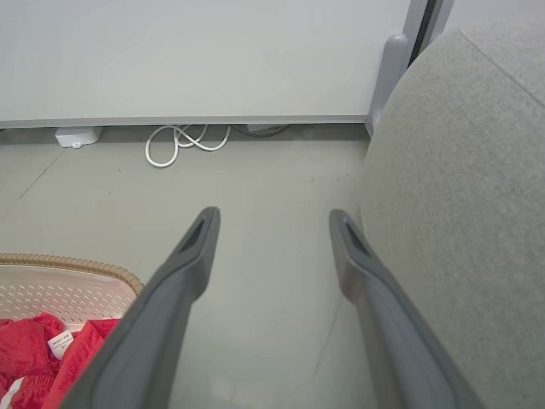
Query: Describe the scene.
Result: Two grey gripper fingers reach out over a smooth, pale floor. A basket holding red fabric is at the lower left, and a large rounded grey upholstered piece fills the right side. At the top is a white panel with a looped white cord on the floor beneath it.
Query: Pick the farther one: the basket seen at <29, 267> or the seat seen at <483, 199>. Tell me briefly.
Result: The basket.
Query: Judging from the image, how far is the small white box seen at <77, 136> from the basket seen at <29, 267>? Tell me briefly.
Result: roughly 49.6 centimeters
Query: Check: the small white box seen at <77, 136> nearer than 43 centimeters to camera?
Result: Nope
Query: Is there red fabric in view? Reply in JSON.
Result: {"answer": "yes"}
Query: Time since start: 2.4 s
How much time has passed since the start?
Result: 2.4 s have passed since the start.
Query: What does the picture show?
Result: A gripper's two grey fingers over a pale floor, with a basket of red fabric, a grey upholstered piece and a white panel around them.
